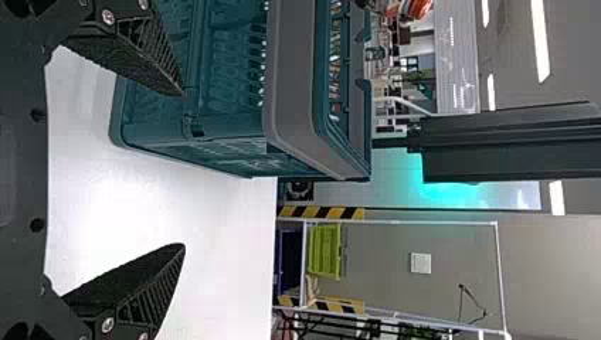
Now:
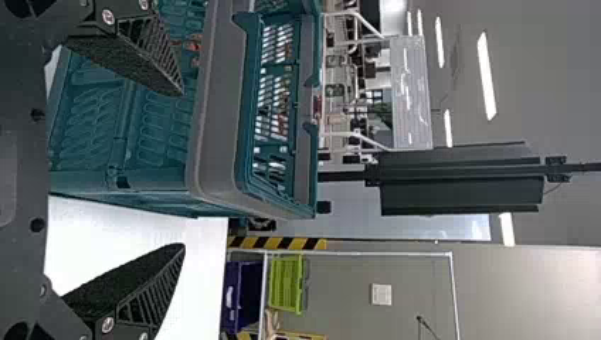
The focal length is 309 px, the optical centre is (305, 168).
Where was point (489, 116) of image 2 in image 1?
[541, 78]
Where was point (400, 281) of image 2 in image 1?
[441, 250]
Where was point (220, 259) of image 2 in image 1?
[271, 221]
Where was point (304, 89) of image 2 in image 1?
[355, 44]
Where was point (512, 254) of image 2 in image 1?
[562, 223]
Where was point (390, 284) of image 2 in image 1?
[430, 252]
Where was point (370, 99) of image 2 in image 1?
[405, 67]
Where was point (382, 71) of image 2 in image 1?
[417, 36]
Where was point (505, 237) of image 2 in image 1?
[554, 206]
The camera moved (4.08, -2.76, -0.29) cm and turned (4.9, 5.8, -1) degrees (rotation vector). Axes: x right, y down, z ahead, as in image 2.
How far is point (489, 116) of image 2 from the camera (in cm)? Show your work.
Match in image 1: (541, 78)
Lens distortion: small
Without the rotation = (541, 78) rotated by (-4.9, -5.8, 1) degrees = (492, 115)
Disparity in x = 492 - 489 = 3 px, too small to triangulate
Depth ≈ 405.6 cm
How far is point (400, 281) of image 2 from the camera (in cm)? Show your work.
Match in image 1: (441, 250)
Lens distortion: small
Without the rotation = (441, 250) rotated by (-4.9, -5.8, 1) degrees = (407, 277)
Disparity in x = 407 - 400 = 7 px, too small to triangulate
Depth ≈ 201.1 cm
